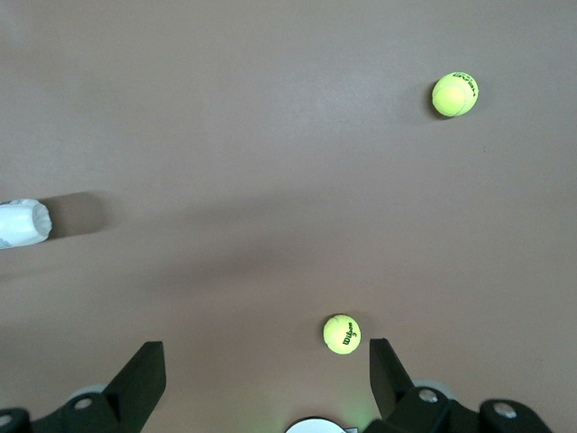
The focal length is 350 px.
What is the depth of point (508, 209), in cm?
61.5
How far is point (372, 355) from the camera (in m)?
0.146
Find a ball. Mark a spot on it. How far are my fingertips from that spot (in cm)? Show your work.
Where the fingertips would meet: at (267, 345), depth ≈ 16.4 cm
Ball: at (455, 92), depth ≈ 52.4 cm
Ahead = object depth - fingertip depth = 52.4 - 16.4 = 36.0 cm
Right of the fingertips ≈ 26.0 cm
Down from the fingertips ≈ -25.0 cm
Distance = sqrt(ahead^2 + right^2 + down^2) = sqrt(36.0^2 + 26.0^2 + (-25.0)^2) = 51.0 cm
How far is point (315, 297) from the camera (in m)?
0.658
